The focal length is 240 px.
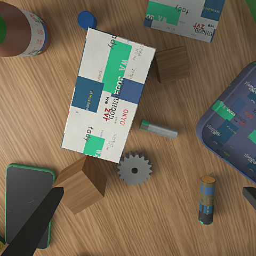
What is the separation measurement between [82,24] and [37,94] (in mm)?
110

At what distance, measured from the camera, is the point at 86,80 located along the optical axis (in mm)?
210

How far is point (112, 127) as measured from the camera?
0.224m

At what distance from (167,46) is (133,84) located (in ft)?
0.352

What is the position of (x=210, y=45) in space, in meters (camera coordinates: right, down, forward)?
(0.101, -0.101, 0.288)

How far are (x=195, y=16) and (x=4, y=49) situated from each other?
21.0 cm

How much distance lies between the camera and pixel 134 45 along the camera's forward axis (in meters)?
0.201

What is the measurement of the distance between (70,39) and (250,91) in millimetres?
236

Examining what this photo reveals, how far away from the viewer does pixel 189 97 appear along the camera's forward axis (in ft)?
1.011

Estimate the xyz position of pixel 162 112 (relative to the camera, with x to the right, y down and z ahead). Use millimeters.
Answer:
(46, -21, 314)

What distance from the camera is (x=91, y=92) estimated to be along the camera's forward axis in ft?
0.700

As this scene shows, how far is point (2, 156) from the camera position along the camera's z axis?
333 mm

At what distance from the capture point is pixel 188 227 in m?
0.373

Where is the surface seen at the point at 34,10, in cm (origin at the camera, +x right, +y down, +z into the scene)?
(-11.0, -13.7, 27.5)

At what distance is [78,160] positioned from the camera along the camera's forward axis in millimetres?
330

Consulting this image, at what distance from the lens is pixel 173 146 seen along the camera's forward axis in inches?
12.98
